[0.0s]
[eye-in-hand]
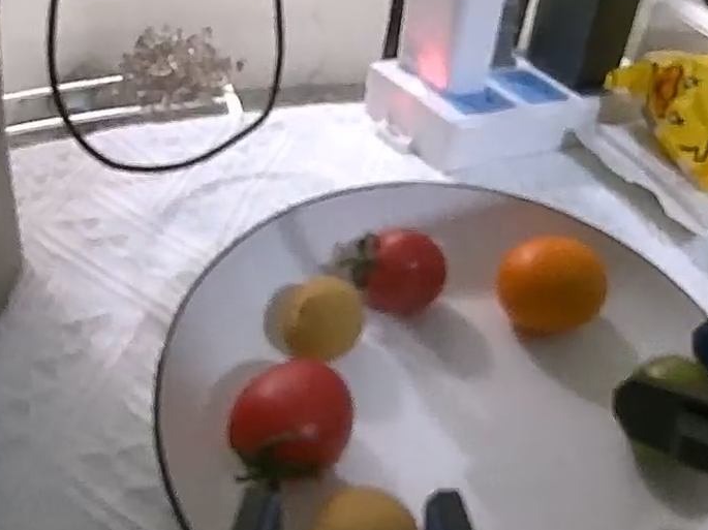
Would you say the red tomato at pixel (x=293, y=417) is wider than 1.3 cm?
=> Yep.
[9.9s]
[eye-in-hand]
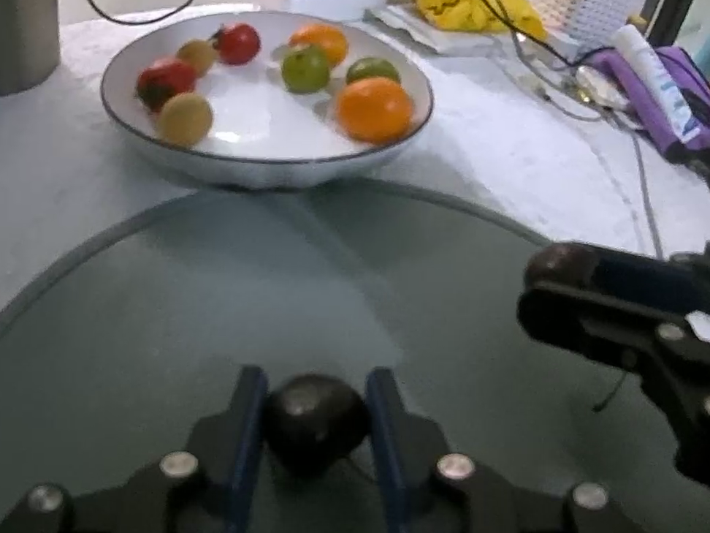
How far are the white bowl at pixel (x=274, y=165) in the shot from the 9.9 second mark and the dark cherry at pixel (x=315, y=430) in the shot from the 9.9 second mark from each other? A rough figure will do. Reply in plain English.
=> It's about 10 cm.
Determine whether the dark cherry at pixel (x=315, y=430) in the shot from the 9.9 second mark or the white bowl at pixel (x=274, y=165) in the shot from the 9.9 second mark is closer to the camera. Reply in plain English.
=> The dark cherry.
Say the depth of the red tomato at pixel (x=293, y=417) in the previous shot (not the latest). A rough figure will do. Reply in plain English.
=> Around 15 cm.
